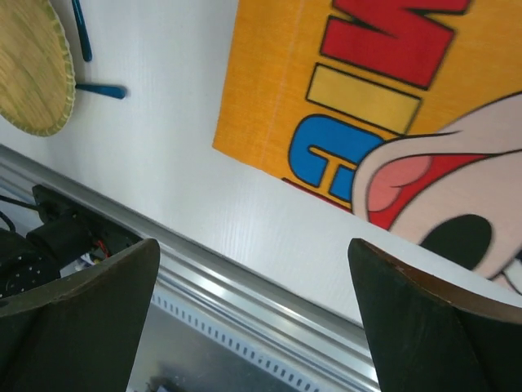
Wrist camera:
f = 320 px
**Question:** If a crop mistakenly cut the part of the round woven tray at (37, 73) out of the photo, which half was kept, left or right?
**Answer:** right

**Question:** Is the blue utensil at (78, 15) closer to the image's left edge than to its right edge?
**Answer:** yes

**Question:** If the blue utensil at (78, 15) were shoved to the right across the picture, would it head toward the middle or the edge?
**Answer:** the middle

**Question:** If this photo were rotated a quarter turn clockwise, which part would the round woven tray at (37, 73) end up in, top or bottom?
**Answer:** top

